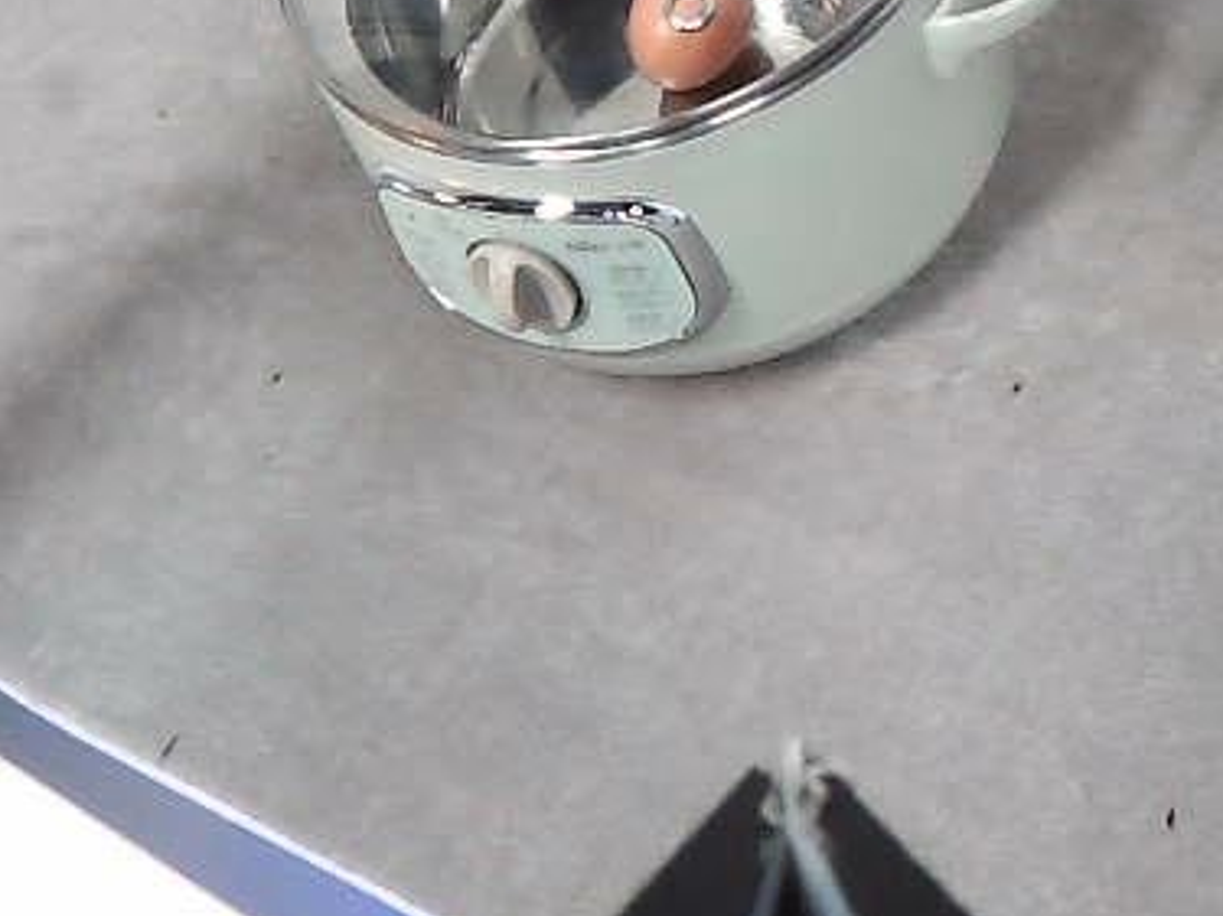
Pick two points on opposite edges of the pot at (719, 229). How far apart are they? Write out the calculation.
Physical size ≈ 22.9 cm
Edge pixels: (308, 58), (1009, 58)
Size in the image = 1009 - 308 = 701 px
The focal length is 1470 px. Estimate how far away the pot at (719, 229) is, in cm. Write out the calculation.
Distance = focal length * physical size / size in the image = 1470 * 22.9 / 701 = 48.0 cm
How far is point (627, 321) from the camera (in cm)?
48.0
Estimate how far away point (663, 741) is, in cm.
48.7
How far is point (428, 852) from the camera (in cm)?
48.3
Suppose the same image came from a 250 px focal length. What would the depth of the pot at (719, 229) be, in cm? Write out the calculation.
Distance = focal length * physical size / size in the image = 250 * 22.9 / 701 = 8.2 cm
